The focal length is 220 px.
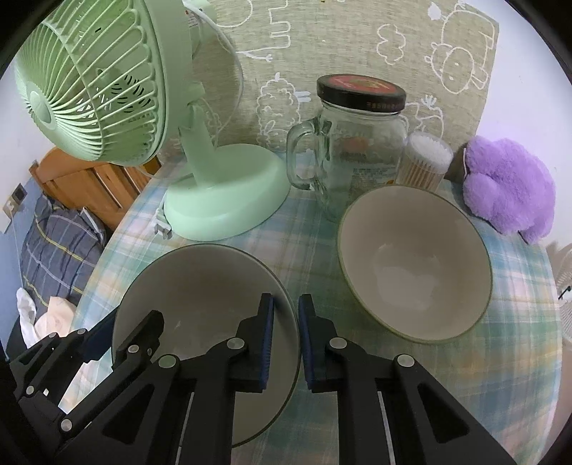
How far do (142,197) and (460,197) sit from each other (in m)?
0.49

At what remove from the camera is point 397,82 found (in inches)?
7.41

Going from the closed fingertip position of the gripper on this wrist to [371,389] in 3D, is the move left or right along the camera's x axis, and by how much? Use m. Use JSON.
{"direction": "right", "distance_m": 0.026}

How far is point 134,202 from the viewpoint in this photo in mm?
295

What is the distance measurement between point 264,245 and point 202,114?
0.15m

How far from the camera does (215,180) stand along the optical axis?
25.0 cm

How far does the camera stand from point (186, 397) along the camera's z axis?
6.3 centimetres

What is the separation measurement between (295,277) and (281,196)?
10.2 cm

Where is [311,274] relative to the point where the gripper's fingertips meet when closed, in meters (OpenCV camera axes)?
(0.024, -0.009, 0.071)

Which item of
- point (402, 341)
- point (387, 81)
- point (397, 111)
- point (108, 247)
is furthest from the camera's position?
point (108, 247)

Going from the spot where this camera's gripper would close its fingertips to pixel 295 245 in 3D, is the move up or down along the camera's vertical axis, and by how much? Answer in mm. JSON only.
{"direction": "up", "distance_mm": 36}

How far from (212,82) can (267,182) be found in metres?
0.18

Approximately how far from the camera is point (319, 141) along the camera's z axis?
0.17 m

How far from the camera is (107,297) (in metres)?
0.20

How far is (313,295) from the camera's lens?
189mm

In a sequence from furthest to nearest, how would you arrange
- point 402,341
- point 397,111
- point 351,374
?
point 402,341 → point 397,111 → point 351,374

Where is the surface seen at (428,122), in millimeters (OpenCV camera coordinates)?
(194, -165, 215)

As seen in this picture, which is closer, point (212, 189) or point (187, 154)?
point (187, 154)

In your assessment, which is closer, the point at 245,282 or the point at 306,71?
the point at 245,282

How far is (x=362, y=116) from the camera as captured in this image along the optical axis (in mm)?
130

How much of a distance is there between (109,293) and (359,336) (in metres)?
0.28

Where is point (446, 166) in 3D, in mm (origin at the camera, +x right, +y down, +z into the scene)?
(180, -87, 184)

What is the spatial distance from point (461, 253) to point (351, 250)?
3.94 inches

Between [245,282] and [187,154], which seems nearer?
[245,282]

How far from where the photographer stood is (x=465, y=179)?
0.21 metres

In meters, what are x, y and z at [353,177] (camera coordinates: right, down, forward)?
(0.057, -0.056, 0.172)

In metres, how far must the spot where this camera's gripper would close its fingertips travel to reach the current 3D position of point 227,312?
0.06
